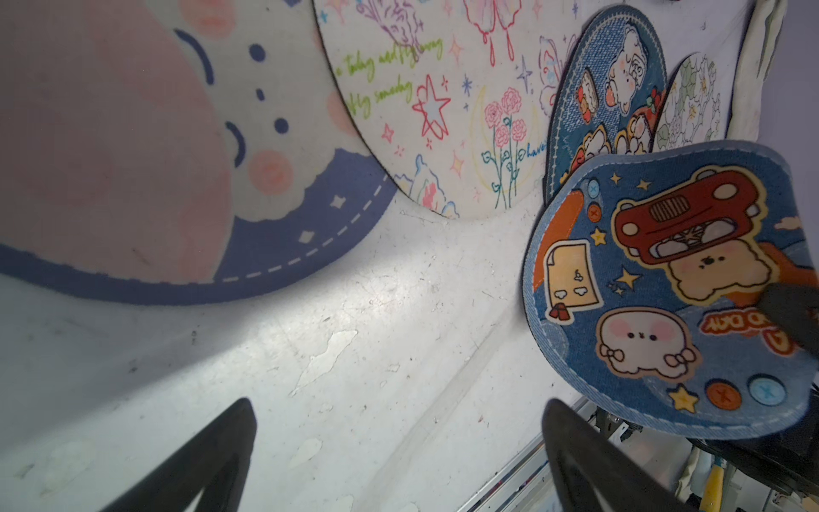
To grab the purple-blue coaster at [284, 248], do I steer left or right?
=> left
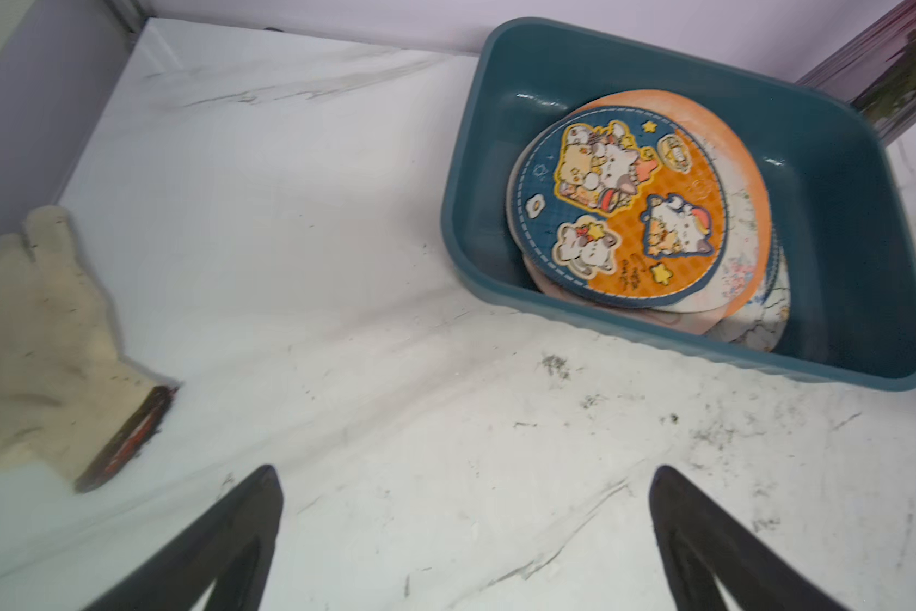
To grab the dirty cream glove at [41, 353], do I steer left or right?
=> left
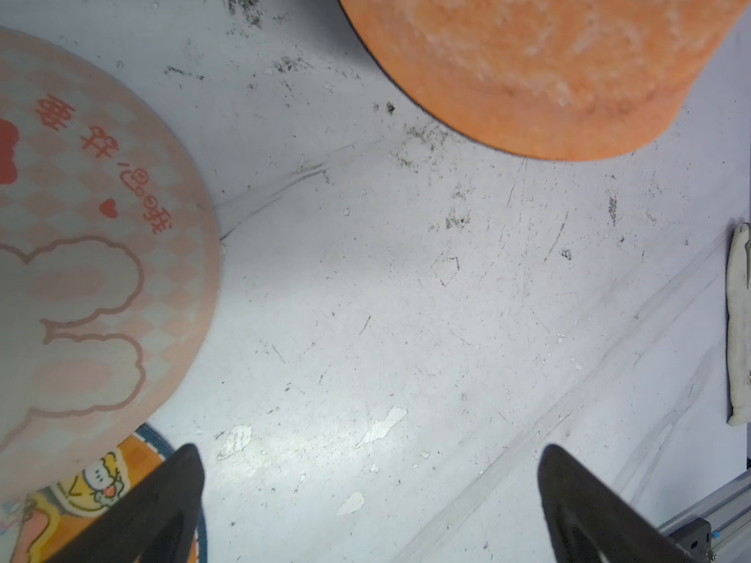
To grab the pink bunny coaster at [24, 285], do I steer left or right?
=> left
